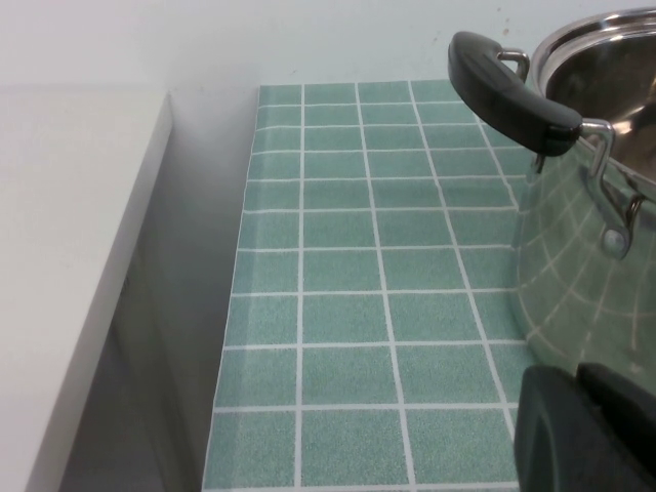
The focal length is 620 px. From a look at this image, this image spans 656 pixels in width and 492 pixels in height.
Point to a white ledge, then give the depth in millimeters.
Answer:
(72, 257), 373 millimeters

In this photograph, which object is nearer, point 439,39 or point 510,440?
point 510,440

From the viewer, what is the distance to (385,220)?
0.403 metres

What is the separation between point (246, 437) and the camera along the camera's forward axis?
0.913 ft

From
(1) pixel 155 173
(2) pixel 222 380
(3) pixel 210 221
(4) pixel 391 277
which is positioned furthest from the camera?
(3) pixel 210 221

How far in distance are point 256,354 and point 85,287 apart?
4.43 inches

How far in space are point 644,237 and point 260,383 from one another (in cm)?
17.9

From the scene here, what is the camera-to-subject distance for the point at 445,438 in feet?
0.913

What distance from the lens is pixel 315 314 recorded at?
13.26 inches

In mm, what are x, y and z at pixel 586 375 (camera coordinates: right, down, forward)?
(44, 21, 105)

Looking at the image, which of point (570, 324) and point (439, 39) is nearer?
point (570, 324)

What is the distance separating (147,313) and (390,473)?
0.467 metres

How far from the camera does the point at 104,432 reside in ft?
2.208

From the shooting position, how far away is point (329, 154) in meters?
0.467

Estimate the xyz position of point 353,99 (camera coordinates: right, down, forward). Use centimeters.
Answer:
(2.5, -13.4, 53.7)

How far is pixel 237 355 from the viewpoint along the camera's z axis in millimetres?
314

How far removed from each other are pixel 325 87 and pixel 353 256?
0.235 metres

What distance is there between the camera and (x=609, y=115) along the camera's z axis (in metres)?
0.343
